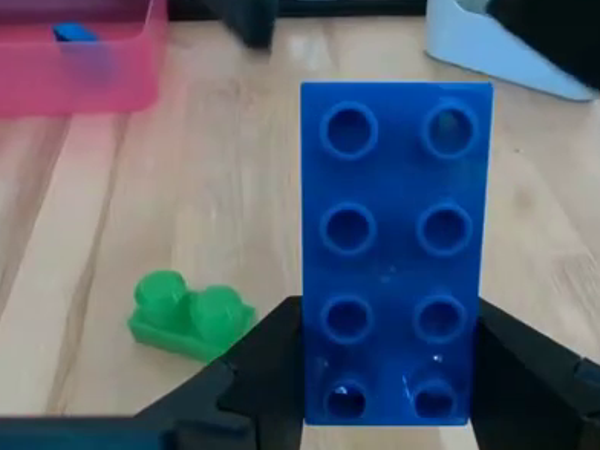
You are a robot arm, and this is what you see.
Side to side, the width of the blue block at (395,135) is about 3.1cm.
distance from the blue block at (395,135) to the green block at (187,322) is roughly 21.1cm
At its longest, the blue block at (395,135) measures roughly 6.1cm.
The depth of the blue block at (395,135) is 8.2cm.
